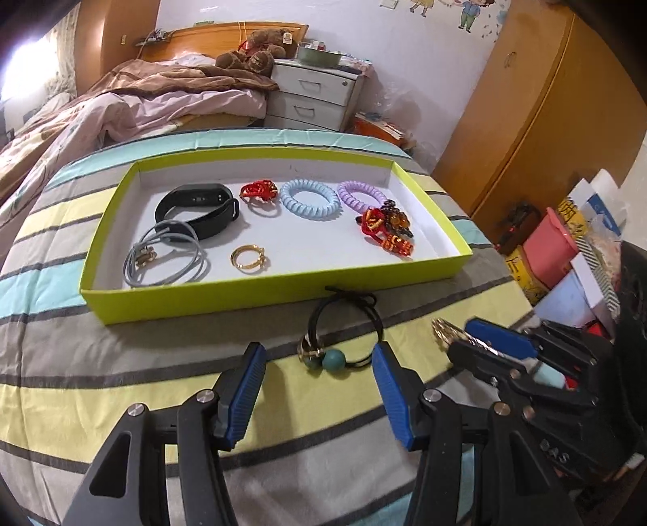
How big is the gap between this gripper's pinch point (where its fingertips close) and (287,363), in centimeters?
2.1

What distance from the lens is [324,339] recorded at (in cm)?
14.5

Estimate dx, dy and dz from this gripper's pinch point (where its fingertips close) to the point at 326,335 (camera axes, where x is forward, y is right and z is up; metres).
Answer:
(0.017, 0.004, 0.003)

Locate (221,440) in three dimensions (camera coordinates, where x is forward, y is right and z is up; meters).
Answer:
(0.062, -0.031, -0.049)

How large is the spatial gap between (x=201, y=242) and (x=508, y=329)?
0.732ft

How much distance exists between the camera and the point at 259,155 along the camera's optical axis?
212 mm

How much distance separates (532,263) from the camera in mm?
654

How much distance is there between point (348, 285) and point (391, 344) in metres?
0.048

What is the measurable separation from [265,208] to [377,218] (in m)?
0.093

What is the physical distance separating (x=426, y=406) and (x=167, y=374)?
0.124 meters

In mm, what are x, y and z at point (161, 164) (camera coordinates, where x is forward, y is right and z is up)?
(177, -148, 110)

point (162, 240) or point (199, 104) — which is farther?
point (199, 104)

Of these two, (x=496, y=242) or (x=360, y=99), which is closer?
(x=496, y=242)

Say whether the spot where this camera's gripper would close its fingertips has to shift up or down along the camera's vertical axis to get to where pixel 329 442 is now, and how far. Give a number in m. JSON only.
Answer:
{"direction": "down", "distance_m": 0.048}

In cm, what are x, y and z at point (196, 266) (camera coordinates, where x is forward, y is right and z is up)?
(14.9, -8.2, 1.1)

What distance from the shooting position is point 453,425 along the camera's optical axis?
0.060m

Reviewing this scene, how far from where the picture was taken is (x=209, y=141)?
0.258 m

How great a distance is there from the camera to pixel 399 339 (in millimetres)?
157

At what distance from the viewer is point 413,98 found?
1101mm

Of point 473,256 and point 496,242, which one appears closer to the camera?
point 473,256

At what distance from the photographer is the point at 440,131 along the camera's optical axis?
1.212 metres

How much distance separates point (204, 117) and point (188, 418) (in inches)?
38.00

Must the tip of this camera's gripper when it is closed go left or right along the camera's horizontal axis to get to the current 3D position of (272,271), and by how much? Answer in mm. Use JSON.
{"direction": "left", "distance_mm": 32}

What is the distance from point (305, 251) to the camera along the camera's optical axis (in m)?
0.180

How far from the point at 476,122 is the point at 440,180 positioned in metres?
0.428

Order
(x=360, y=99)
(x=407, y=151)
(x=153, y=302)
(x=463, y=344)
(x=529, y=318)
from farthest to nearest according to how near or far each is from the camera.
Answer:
(x=407, y=151)
(x=360, y=99)
(x=529, y=318)
(x=463, y=344)
(x=153, y=302)

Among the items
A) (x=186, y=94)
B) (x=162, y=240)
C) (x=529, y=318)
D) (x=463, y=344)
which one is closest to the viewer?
(x=463, y=344)
